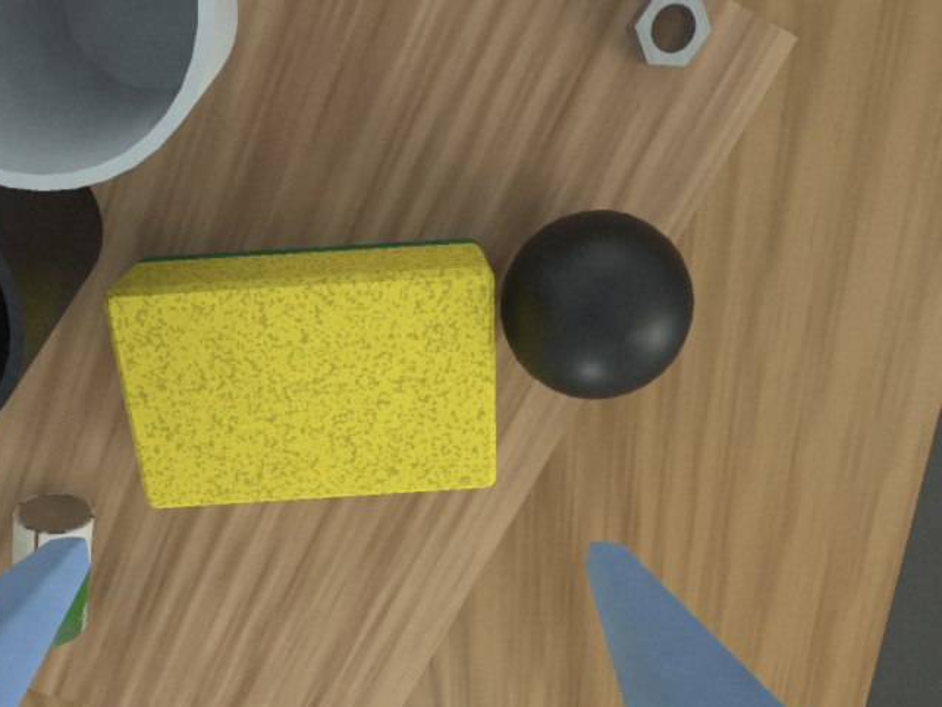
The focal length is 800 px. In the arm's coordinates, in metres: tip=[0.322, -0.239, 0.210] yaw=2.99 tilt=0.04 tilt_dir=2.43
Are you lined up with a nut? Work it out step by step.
Nut: pixel (688, 37)
Spot straight below the gripper: (357, 314)
Gap right in the image ≈ 0.097 m
Gap up in the image ≈ 0.074 m
Image right, in the arm's axes = (cos(yaw), sin(yaw)) = (cos(2.99), sin(2.99)) = (-0.989, 0.151)
Image up, in the arm's axes = (-sin(yaw), cos(yaw)) = (-0.151, -0.989)
Move = gap right * image right + gap up * image up = 0.097 * (-0.989, 0.151) + 0.074 * (-0.151, -0.989) = (-0.107, -0.059) m
Goal = tip + move = (0.322, -0.239) + (-0.107, -0.059) = (0.215, -0.298) m
Distance to move = sqrt((-0.107)^2 + (-0.059)^2) = 0.122 m
Lined up (within 0.02 m)? 0.122 >= 0.02, so no
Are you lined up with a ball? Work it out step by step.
Ball: pixel (596, 304)
Spot straight below the gripper: (357, 314)
Gap right in the image ≈ 0.065 m
Gap up in the image ≈ 0.008 m
Image right, in the arm's axes = (cos(yaw), sin(yaw)) = (cos(2.99), sin(2.99)) = (-0.989, 0.151)
Image up, in the arm's axes = (-sin(yaw), cos(yaw)) = (-0.151, -0.989)
Move = gap right * image right + gap up * image up = 0.065 * (-0.989, 0.151) + 0.008 * (-0.151, -0.989) = (-0.065, 0.002) m
Goal = tip + move = (0.322, -0.239) + (-0.065, 0.002) = (0.257, -0.237) m
Distance to move = sqrt((-0.065)^2 + 0.002^2) = 0.065 m
Lined up (within 0.02 m)? 0.065 >= 0.02, so no
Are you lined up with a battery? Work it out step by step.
Battery: pixel (49, 524)
Spot straight below the gripper: (357, 314)
Gap right in the image ≈ -0.106 m
Gap up in the image ≈ -0.081 m
Image right, in the arm's axes = (cos(yaw), sin(yaw)) = (cos(2.99), sin(2.99)) = (-0.989, 0.151)
Image up, in the arm's axes = (-sin(yaw), cos(yaw)) = (-0.151, -0.989)
Move = gap right * image right + gap up * image up = -0.106 * (-0.989, 0.151) + (-0.081) * (-0.151, -0.989) = (0.117, 0.064) m
Goal = tip + move = (0.322, -0.239) + (0.117, 0.064) = (0.439, -0.175) m
Distance to move = sqrt(0.117^2 + 0.064^2) = 0.133 m
Lined up (within 0.02 m)? 0.133 >= 0.02, so no
